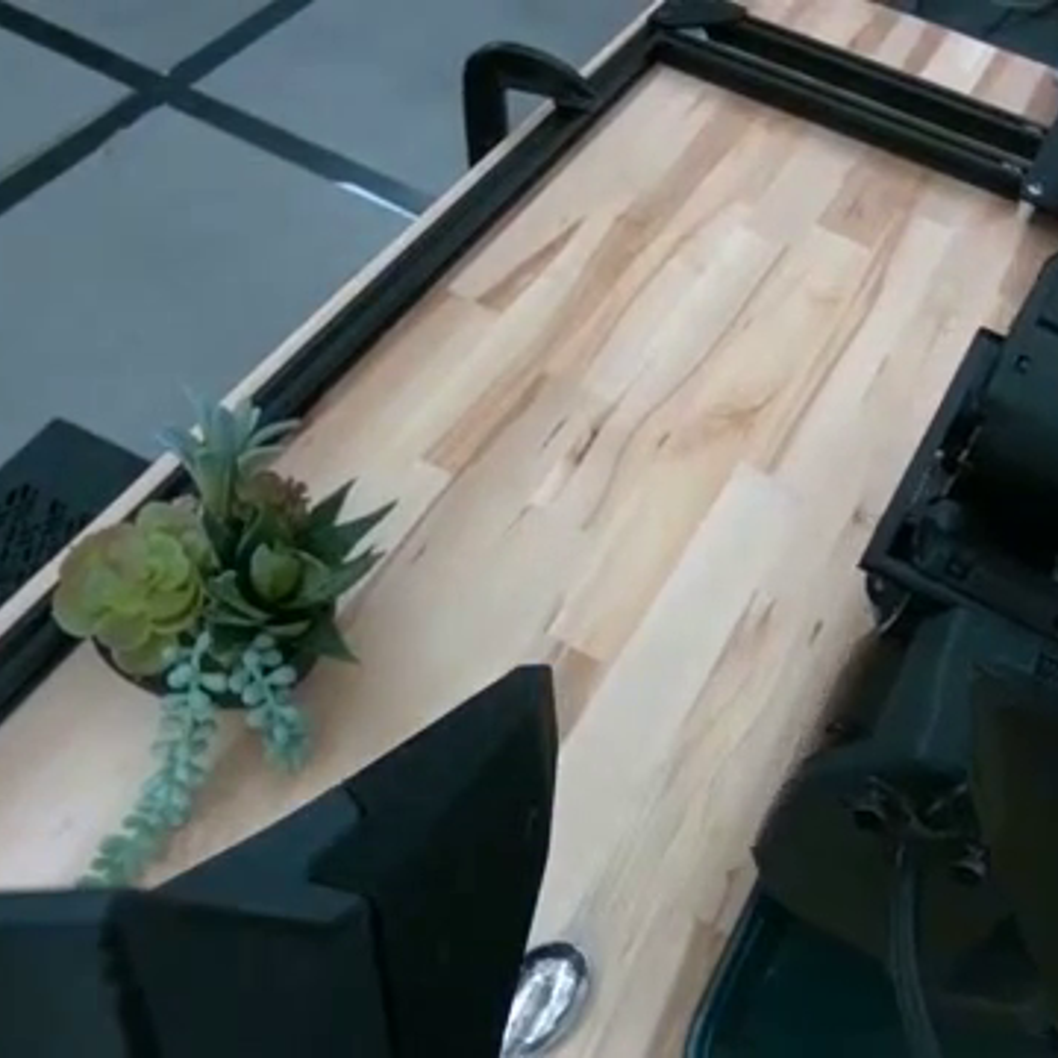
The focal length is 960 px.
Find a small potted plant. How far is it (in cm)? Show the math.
Position in the image: (201, 589)
Edges: (68, 552), (308, 747)
Apparent size = √((308 - 68)² + (747 - 552)²) = 309 px
Physical size ≈ 12.8 cm
Distance from the camera = focal length × physical size / apparent size = 960 × 12.8 / 309 = 39.8 cm
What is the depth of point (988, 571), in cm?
25.0
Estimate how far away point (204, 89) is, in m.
2.04
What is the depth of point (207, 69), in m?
2.08
